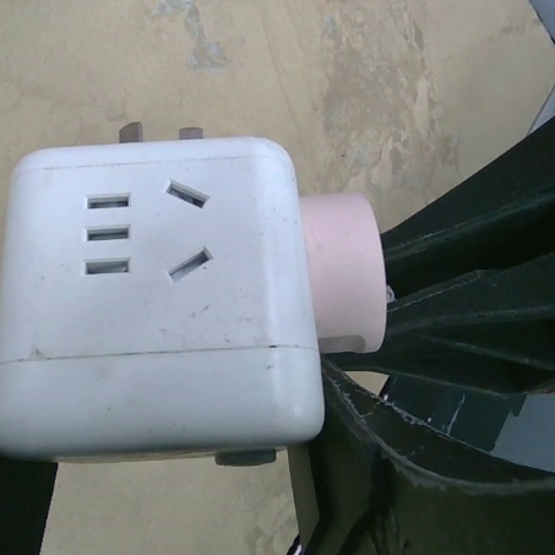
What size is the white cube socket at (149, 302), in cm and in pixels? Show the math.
Actual size ≈ 5.6 cm
Opposite edges: (141, 142), (158, 455)
Size in pixels = √((158 - 141)² + (455 - 142)²) = 313 px
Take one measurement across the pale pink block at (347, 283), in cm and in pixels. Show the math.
Actual size ≈ 3.3 cm
Opposite edges: (337, 194), (355, 351)
Size in pixels = √((355 - 337)² + (351 - 194)²) = 158 px
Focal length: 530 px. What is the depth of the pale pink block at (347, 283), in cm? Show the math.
Distance from the camera = focal length × actual size / size in pixels = 530 × 3.3 / 158 = 11.1 cm
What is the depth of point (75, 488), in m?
0.266
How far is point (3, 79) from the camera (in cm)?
27.0
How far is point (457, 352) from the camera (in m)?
0.156
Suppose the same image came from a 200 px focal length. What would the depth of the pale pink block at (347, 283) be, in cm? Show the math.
Distance from the camera = focal length × actual size / size in pixels = 200 × 3.3 / 158 = 4.2 cm
